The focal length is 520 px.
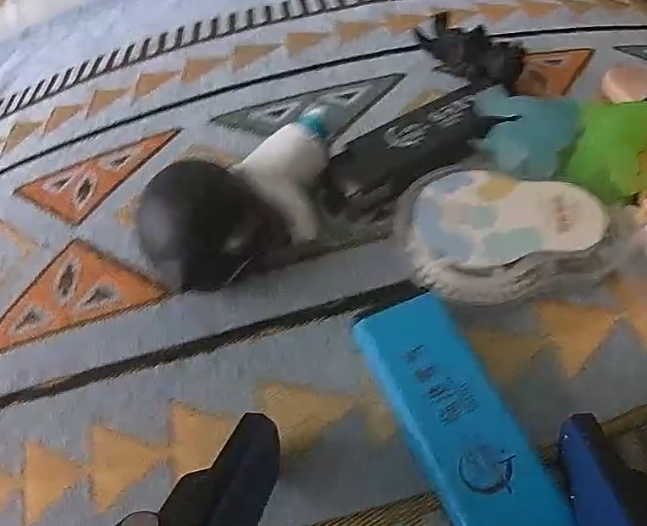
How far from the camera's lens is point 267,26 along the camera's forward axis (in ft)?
0.86

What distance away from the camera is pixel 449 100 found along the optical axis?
0.18 m

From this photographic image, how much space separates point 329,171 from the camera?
0.16 meters

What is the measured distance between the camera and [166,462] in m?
0.13

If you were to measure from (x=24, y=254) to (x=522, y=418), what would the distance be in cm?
18.6

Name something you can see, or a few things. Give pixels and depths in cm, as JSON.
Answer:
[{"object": "patterned cloth", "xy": [82, 383], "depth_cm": 14.5}]

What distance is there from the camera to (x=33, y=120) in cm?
24.6

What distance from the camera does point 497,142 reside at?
0.507 feet

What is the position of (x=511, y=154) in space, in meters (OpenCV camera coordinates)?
(0.057, -0.034, 0.151)

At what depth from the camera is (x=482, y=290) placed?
0.13 m

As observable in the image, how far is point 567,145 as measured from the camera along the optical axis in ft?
0.48

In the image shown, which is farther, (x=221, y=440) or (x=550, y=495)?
(x=221, y=440)

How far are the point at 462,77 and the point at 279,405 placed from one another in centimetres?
15.2

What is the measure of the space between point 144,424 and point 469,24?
0.764 ft

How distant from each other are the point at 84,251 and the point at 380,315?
0.378 ft

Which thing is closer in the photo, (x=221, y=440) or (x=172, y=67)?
(x=221, y=440)

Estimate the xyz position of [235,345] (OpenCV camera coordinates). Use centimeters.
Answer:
(-2.5, 2.3, 14.5)

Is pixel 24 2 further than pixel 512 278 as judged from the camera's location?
Yes
